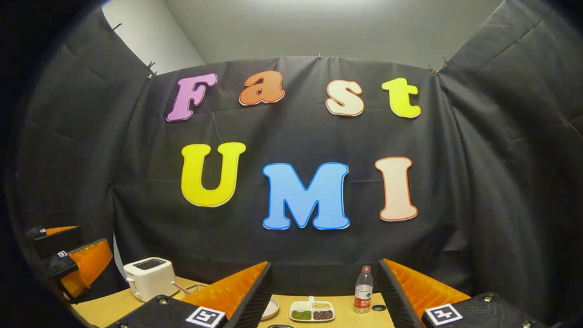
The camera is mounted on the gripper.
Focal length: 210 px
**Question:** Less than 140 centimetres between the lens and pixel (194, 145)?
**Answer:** yes

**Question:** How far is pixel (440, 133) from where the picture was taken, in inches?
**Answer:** 30.4 inches

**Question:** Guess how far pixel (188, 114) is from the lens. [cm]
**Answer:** 98.3 centimetres

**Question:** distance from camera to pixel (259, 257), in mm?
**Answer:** 780 millimetres

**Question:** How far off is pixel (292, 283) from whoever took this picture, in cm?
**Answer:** 73.5 centimetres

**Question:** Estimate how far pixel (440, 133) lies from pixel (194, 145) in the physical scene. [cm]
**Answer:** 116.6 centimetres

